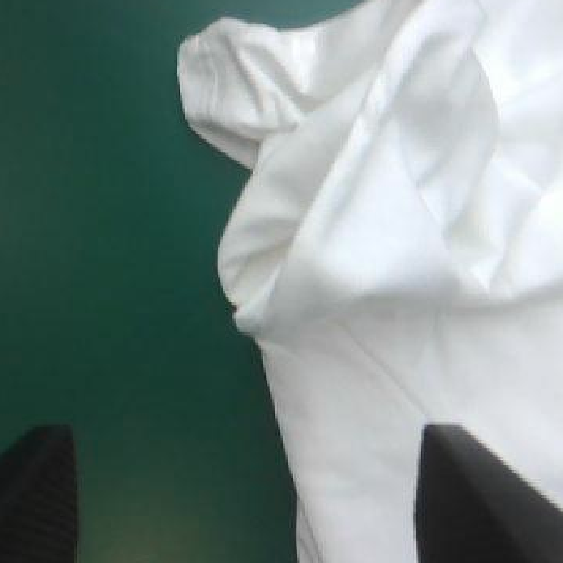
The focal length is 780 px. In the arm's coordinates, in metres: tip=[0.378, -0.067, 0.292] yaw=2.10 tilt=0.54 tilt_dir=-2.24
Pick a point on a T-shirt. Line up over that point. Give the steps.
T-shirt: at (535, 252)
Spot straight below the gripper: (358, 412)
Offset right in the picture ≈ 0.073 m
Offset up in the picture ≈ 0.062 m
Picture right, in the arm's axes = (cos(yaw), sin(yaw)) = (cos(2.10), sin(2.10)) = (-0.505, 0.863)
Picture up, in the arm's axes = (-sin(yaw), cos(yaw)) = (-0.863, -0.505)
Move = offset right × picture right + offset up × picture up = 0.073 × (-0.505, 0.863) + 0.062 × (-0.863, -0.505) = (-0.090, 0.032) m
New position = tip + move = (0.378, -0.067) + (-0.090, 0.032) = (0.288, -0.035) m
Distance to move = √((-0.090)² + 0.032²) = 0.096 m
Lined up before moving (within 0.02 m)? 0.096 ≥ 0.02, so no
